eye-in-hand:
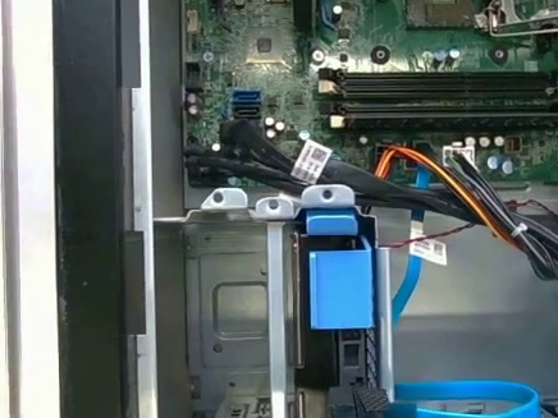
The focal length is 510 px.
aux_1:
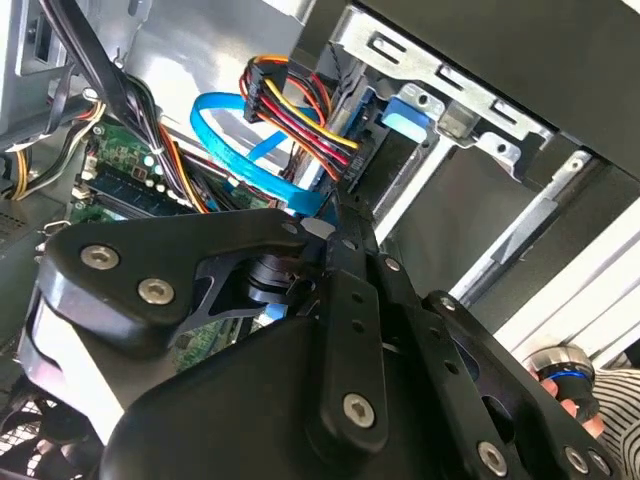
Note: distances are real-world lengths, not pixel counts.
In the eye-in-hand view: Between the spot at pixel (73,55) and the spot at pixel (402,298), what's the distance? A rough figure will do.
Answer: Roughly 184 millimeters.
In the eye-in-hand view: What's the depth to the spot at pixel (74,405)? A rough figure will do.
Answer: Roughly 153 millimeters.
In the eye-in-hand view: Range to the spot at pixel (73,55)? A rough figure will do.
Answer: Roughly 156 millimeters.
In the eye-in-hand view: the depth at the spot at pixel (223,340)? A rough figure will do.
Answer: Roughly 322 millimeters.
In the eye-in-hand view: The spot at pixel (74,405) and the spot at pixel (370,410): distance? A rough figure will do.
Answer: Roughly 87 millimeters.
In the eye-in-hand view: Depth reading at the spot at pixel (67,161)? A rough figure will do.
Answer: Roughly 155 millimeters.
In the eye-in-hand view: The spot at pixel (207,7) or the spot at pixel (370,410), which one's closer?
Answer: The spot at pixel (370,410).
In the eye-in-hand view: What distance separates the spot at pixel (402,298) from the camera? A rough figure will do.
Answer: Roughly 256 millimeters.
